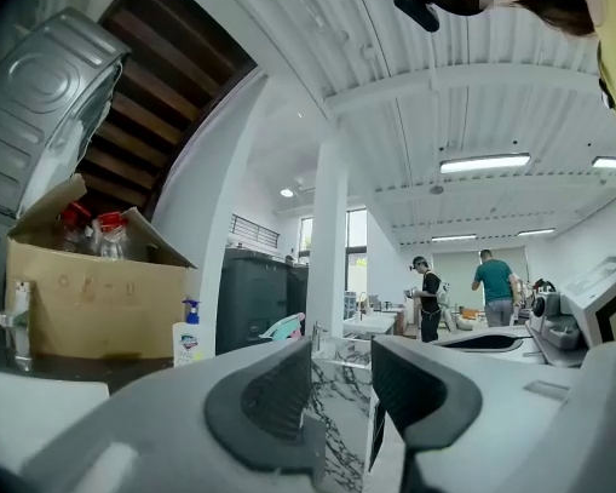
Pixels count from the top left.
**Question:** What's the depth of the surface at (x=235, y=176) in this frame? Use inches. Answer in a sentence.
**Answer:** The surface at (x=235, y=176) appears at a camera distance of 37.6 inches.

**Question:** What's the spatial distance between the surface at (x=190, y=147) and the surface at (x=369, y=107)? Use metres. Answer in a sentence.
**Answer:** The distance from the surface at (x=190, y=147) to the surface at (x=369, y=107) is 1.952 metres.

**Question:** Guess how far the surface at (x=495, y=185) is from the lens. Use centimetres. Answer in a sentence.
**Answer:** The surface at (x=495, y=185) lies at roughly 194.2 centimetres from the camera.

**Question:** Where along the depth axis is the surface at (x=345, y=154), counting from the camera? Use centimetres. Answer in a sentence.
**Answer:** The depth of the surface at (x=345, y=154) is 179.9 centimetres.

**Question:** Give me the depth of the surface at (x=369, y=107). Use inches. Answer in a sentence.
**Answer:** In this image, the depth of the surface at (x=369, y=107) is roughly 60.5 inches.

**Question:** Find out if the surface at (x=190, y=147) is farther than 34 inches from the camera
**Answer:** yes

